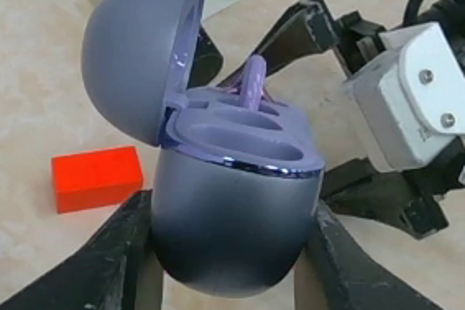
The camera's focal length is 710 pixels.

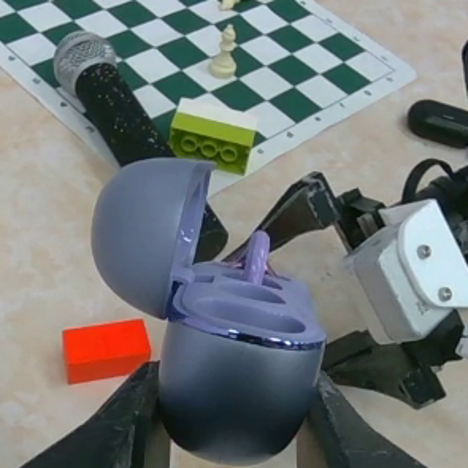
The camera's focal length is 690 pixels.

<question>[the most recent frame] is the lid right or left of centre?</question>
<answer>left</answer>
